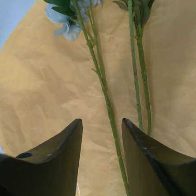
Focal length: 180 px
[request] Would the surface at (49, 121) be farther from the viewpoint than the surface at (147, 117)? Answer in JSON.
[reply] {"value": true}
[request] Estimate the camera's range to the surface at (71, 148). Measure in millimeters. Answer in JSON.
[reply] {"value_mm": 97}
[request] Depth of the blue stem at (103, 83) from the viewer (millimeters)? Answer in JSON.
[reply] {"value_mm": 265}
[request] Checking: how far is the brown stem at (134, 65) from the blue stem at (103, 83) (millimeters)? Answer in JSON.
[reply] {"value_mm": 53}
